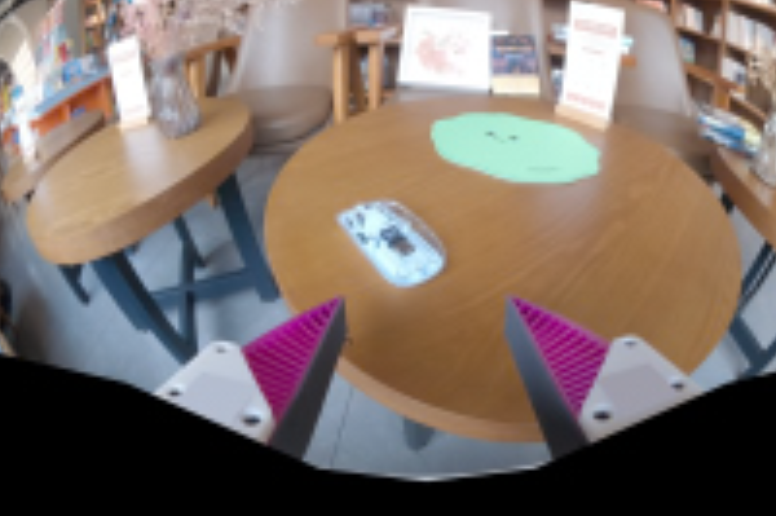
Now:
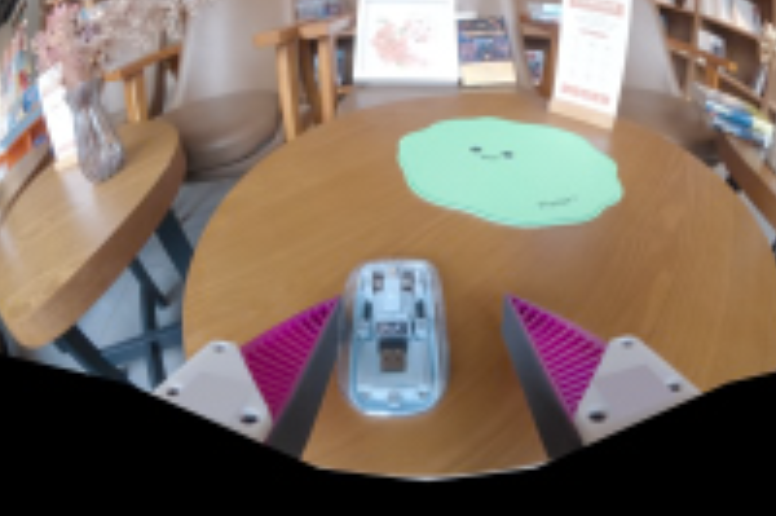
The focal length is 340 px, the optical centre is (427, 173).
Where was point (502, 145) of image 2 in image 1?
[510, 131]
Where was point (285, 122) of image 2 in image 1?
[335, 111]
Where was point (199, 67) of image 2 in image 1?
[256, 59]
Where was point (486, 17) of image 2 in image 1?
[518, 35]
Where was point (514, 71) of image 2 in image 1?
[538, 85]
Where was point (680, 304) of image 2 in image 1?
[628, 242]
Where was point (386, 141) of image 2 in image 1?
[423, 124]
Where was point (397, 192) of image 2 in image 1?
[428, 154]
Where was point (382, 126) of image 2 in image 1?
[420, 114]
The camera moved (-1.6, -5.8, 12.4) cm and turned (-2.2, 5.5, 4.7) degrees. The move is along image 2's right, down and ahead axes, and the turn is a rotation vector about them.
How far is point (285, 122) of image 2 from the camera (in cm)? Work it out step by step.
In image 1: (335, 111)
Lens distortion: too large to triangulate
Estimated depth: about 81.5 cm
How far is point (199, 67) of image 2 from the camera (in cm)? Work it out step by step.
In image 1: (256, 59)
Lens distortion: too large to triangulate
Estimated depth: about 94.5 cm
